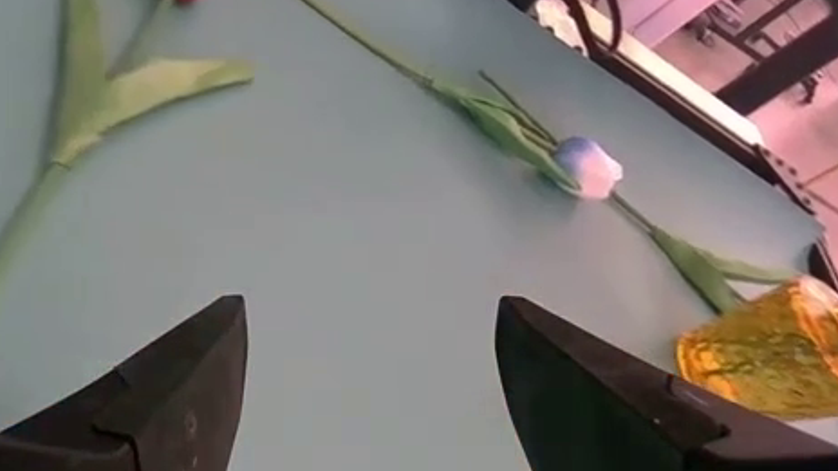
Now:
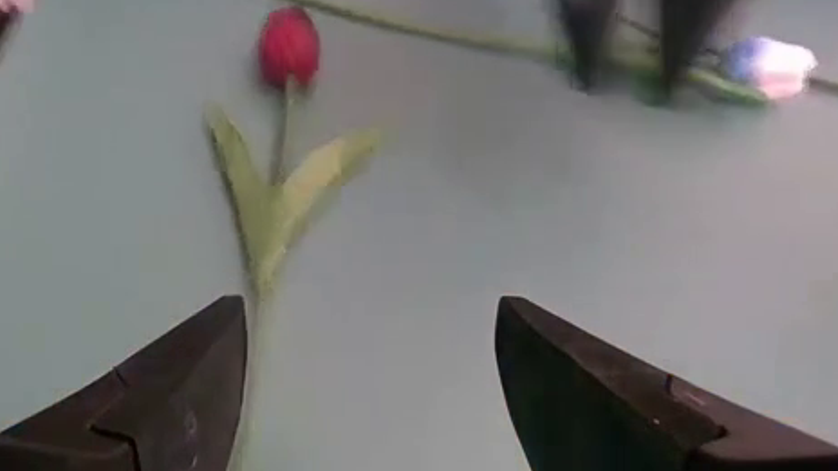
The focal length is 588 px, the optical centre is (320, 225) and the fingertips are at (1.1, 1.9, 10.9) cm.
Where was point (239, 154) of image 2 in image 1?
[89, 24]
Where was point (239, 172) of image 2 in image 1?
[82, 41]
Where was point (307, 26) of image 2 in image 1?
out of view
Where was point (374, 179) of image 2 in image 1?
[218, 113]
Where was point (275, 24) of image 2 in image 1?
out of view
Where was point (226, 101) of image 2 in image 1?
out of view
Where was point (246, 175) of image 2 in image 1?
[88, 49]
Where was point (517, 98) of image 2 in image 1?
[381, 104]
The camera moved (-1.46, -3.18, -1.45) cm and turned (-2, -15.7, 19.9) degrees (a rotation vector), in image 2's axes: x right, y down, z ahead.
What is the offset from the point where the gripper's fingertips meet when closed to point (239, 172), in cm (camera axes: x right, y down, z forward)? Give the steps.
Same point in image 1: (82, 41)
Lens distortion: small
Corrected for the turn = (82, 41) rotated by (2, 15.7, -19.9) degrees = (203, 94)
Shift in y = 94 - 172 = -78 px
Pixels from centre = 94 - 225 = -131 px
Depth = (focal length * move down - pixels from centre * move ahead) / shift = (588 * (-3.18) - (-131) * (-1.45)) / (-78) = (-1869.84 - 189.95) / (-78) = -2059.79 / (-78) = 26.4 cm
Right of the camera = (x - centre x) * depth / focal length = (239 - 320) * 26.4 / 588 = -3.6 cm
Down from the camera = (y - centre y) * depth / focal length = (172 - 225) * 26.4 / 588 = -2.4 cm
From the fingertips = (right, down, depth) - fingertips = (-3.6, -2.4, 26.4) - (1.1, 1.9, 10.9) = (-4.7, -4.3, 15.5) cm
Would closing now pinch that exact spot? no
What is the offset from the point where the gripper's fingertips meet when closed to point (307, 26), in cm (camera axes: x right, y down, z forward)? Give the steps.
Same point in image 1: out of view, so can't triangulate
Depth by eye ≈ 30.6 cm
Right of the camera = (x - centre x) * depth / focal length = (307 - 320) * 30.6 / 588 = -0.7 cm
Down from the camera = (y - centre y) * depth / focal length = (26 - 225) * 30.6 / 588 = -10.4 cm
From the fingertips = (right, down, depth) - fingertips = (-0.7, -10.4, 30.6) - (1.1, 1.9, 10.9) = (-1.8, -12.3, 19.7) cm
Would closing now pinch that exact spot? no
